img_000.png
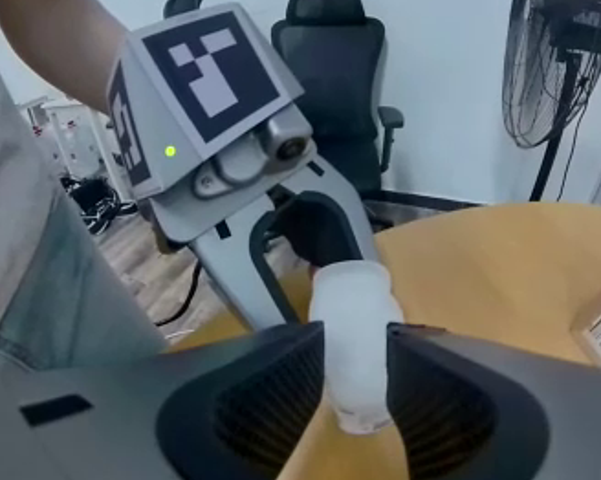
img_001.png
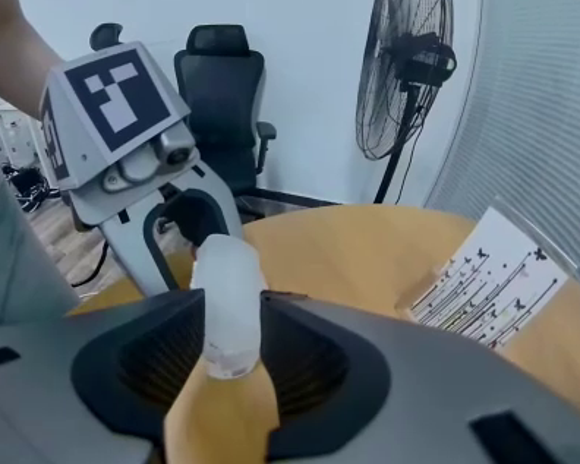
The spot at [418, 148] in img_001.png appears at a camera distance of 1165 millimetres.
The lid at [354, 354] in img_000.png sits 122 millimetres from the camera.
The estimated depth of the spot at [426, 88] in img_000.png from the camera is 1082 millimetres.
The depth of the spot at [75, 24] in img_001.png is 689 millimetres.
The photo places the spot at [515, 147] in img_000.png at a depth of 1038 millimetres.
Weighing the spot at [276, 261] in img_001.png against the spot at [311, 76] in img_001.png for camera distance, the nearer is the spot at [276, 261] in img_001.png.
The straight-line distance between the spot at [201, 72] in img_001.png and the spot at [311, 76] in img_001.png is 644 millimetres.
